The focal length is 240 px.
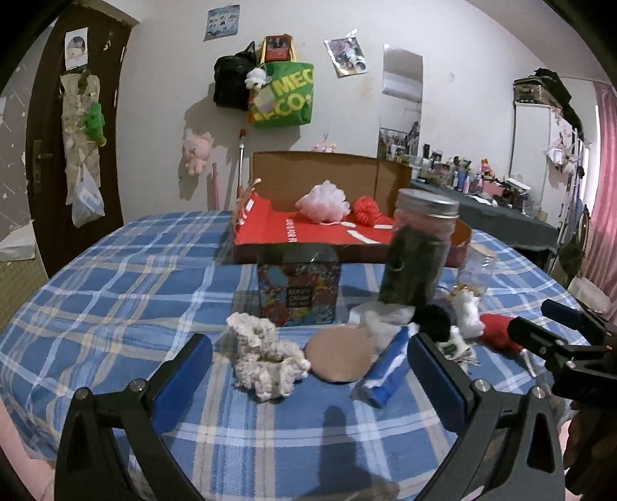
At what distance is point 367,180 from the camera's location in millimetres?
504

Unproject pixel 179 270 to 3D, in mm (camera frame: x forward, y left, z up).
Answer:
(277, 169, -3)

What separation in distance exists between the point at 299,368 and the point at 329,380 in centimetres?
2.8

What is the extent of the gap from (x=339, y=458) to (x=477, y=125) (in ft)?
6.70

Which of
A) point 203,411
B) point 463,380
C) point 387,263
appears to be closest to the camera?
point 463,380

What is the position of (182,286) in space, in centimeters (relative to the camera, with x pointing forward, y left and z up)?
(24.5, 14.6, -2.2)

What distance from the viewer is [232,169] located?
1.27 m

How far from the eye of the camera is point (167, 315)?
20.1cm

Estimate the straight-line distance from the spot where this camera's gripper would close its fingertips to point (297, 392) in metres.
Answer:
0.06

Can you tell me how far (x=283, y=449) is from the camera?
4.35 inches

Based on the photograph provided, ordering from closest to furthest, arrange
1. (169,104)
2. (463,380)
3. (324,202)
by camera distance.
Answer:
1. (463,380)
2. (324,202)
3. (169,104)

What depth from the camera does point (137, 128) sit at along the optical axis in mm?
1023

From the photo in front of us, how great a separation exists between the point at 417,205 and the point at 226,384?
0.20 m

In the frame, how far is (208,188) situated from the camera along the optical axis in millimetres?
1304

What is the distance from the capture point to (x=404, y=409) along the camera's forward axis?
136 millimetres

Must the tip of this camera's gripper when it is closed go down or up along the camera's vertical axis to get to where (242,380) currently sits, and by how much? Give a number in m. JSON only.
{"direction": "down", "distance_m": 0.042}

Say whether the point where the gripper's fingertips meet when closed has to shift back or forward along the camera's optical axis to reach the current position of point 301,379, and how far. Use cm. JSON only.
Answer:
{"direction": "forward", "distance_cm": 3.0}

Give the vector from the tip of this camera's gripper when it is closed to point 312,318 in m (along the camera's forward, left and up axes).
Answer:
(0.081, -0.003, -0.011)

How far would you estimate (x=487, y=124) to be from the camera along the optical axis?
1189 mm

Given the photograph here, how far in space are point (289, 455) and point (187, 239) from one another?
1.186ft

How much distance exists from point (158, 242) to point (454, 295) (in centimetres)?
45.8

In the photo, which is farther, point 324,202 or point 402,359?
point 324,202

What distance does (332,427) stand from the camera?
0.13 m

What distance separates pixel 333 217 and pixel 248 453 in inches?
16.20

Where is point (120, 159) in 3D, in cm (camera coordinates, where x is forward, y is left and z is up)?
(109.7, 127.5, 73.2)

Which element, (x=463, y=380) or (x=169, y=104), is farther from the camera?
(x=169, y=104)

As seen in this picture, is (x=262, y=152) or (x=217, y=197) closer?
(x=262, y=152)
